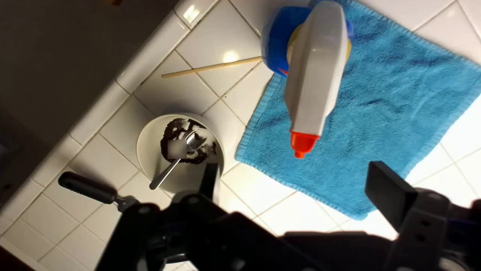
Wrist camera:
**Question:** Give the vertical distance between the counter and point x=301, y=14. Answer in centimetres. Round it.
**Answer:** 14

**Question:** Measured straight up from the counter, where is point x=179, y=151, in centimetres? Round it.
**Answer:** 2

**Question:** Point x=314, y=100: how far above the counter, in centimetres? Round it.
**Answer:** 27

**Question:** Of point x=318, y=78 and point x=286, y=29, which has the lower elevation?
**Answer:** point x=286, y=29

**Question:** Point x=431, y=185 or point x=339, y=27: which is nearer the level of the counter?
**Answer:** point x=431, y=185

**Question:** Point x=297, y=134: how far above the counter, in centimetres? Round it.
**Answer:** 27

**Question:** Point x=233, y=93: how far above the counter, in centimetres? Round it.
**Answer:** 0

